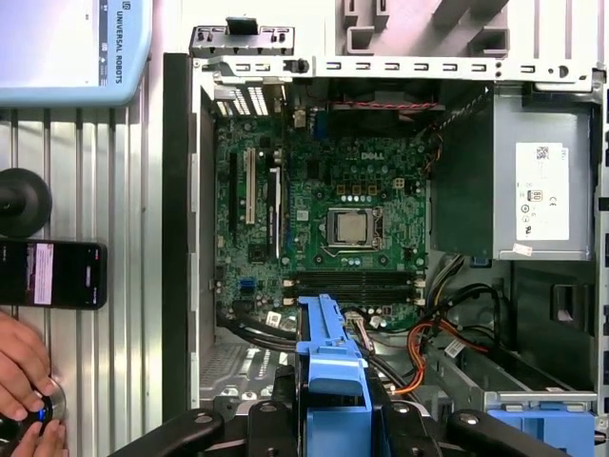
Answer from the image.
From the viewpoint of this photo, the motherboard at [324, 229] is 433 millimetres away.
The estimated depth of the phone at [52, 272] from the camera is 439 millimetres.
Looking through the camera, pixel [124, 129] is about 451 millimetres away.
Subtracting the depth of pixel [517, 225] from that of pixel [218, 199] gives 136 millimetres.
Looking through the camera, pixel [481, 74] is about 282 millimetres away.
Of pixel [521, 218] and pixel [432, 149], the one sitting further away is pixel [432, 149].
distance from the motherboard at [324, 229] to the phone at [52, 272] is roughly 323 millimetres
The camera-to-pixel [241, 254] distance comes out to 434 millimetres.
